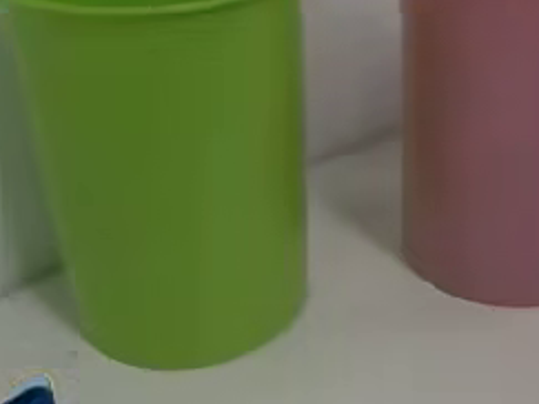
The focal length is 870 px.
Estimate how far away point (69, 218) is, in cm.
48.4
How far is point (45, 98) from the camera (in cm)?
44.4
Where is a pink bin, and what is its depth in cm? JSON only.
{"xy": [526, 69], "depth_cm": 48.3}
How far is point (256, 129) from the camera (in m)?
0.466
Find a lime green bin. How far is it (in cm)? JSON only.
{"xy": [167, 98], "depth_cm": 43.0}
